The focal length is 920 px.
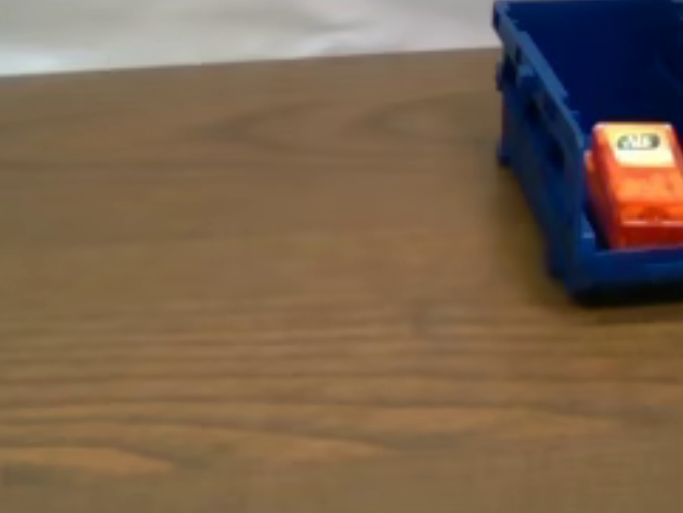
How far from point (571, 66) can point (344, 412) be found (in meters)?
0.241

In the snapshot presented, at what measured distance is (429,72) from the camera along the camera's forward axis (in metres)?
0.590

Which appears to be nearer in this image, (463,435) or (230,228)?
(463,435)

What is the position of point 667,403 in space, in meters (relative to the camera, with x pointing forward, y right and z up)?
(0.345, 0.122, -0.055)

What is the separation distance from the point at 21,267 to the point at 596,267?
262mm

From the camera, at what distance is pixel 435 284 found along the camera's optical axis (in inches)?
16.18

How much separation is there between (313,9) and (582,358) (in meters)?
0.324

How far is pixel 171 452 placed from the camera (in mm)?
338

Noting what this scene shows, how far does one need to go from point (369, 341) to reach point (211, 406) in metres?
0.070

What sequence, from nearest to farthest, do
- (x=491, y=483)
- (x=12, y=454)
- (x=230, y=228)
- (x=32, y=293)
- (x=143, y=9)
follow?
(x=491, y=483) → (x=12, y=454) → (x=32, y=293) → (x=230, y=228) → (x=143, y=9)

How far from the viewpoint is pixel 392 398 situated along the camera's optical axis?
0.355m

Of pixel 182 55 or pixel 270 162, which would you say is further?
pixel 182 55

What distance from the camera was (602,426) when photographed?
337mm

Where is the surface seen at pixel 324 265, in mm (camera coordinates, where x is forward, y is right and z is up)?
(427, -7, -3)

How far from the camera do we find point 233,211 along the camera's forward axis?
18.42 inches

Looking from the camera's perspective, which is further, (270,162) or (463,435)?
(270,162)

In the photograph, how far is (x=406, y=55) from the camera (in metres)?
0.616

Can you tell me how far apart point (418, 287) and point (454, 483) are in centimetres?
11.0

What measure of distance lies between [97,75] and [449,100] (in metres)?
0.237

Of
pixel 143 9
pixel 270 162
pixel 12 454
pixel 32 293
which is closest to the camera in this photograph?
pixel 12 454

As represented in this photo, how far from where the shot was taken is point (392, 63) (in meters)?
0.606

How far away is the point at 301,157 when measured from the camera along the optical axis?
0.509 metres

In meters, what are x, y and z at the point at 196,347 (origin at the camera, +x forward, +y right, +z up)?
(0.384, -0.059, -0.037)
